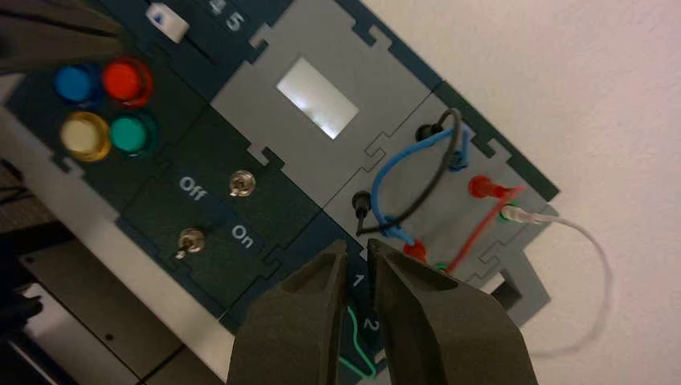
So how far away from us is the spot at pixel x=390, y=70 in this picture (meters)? 0.208
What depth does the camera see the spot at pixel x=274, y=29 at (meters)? 0.211
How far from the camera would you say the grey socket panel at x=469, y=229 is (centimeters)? 21.5
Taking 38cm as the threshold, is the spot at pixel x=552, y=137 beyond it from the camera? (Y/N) N.
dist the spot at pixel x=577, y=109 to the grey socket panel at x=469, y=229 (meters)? 0.163
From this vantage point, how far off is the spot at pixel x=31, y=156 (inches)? 13.0
